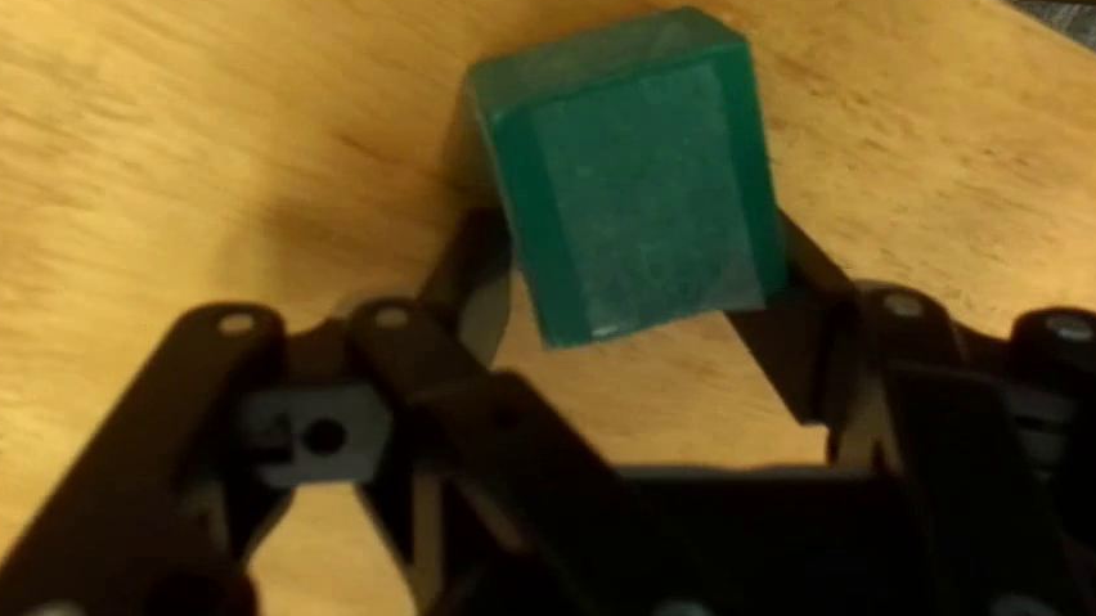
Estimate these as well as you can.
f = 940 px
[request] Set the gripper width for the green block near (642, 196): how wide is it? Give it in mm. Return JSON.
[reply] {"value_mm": 39}
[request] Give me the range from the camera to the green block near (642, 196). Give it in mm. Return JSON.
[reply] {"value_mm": 137}
